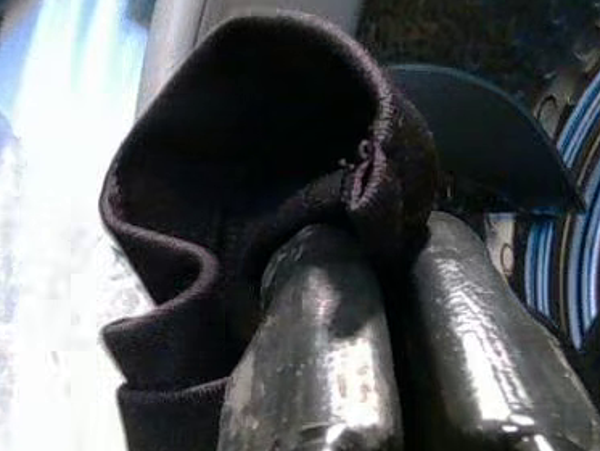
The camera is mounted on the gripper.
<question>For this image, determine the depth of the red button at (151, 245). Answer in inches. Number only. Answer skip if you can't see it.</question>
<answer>skip</answer>
